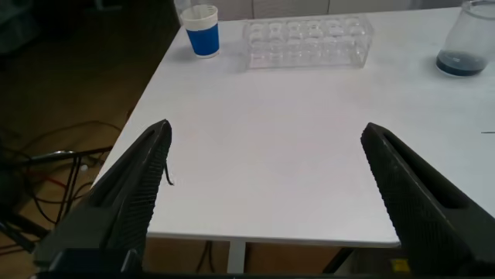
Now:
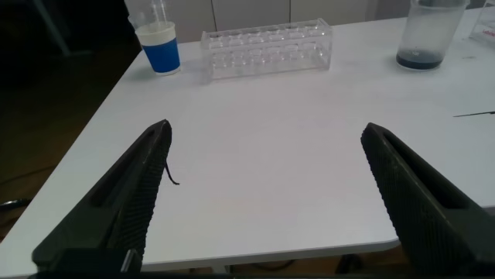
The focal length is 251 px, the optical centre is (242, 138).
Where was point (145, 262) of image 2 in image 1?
[191, 233]
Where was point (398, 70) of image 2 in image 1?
[436, 74]
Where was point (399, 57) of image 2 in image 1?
[439, 60]
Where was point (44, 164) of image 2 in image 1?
[83, 119]
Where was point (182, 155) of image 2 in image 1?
[220, 143]
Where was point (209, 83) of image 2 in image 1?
[246, 71]
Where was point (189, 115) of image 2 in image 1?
[227, 103]
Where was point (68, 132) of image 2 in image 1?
[103, 89]
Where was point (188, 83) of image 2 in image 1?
[226, 69]
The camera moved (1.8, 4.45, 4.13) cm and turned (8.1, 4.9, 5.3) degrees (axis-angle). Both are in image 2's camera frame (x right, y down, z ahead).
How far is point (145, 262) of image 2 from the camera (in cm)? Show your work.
In image 1: (191, 233)
Lens distortion: small
Corrected for the turn = (191, 233) rotated by (-8.1, -4.9, -5.3) degrees = (175, 285)
Parallax in x = 175 - 145 = 30 px
Pixels from centre = 175 - 242 = -67 px
Depth = (focal length × move right - pixels from centre × move ahead) / parallax = (251 × 1.8 - (-67) × 4.13) / 30 = (451.8 - (-276.71)) / 30 = 728.51 / 30 = 24.3 cm
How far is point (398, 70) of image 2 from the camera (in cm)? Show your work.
In image 1: (436, 74)
Lens distortion: small
Corrected for the turn = (436, 74) rotated by (-8.1, -4.9, -5.3) degrees = (394, 98)
Parallax in y = 98 - 70 = 28 px
Pixels from centre = 98 - 138 = -40 px
Depth = (focal length × move down - pixels from centre × move ahead) / parallax = (251 × 4.45 - (-40) × 4.13) / 28 = (1116.95 - (-165.2)) / 28 = 1282.15 / 28 = 45.8 cm
